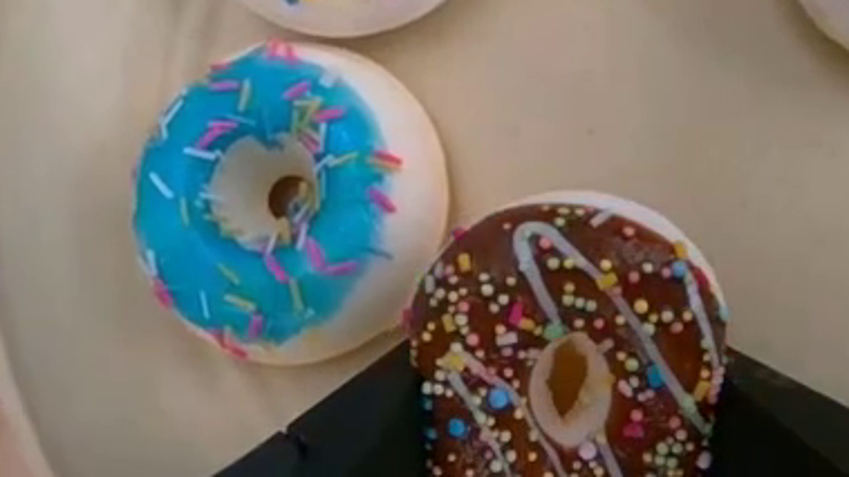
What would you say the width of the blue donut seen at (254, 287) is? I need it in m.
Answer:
~0.043 m.
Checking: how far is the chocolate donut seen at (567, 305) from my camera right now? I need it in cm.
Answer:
~8.7 cm.
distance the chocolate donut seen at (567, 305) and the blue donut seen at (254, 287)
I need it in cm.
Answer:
~4.8 cm.
